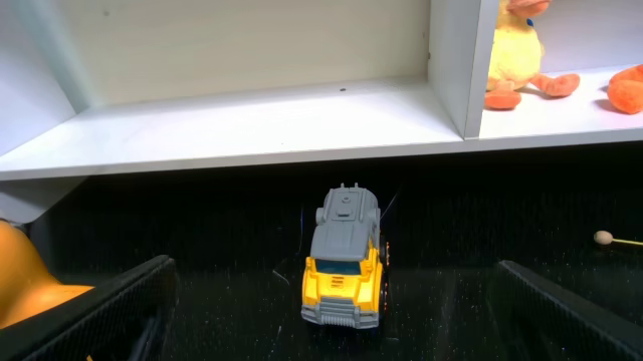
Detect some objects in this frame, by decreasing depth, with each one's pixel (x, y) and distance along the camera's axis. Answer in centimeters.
white shelf: [396, 116], 34.3 cm
yellow plush duck: [517, 52], 32.6 cm
white shelf: [589, 109], 30.1 cm
wooden ball stick: [602, 237], 29.1 cm
yellow and gray toy truck: [345, 282], 22.7 cm

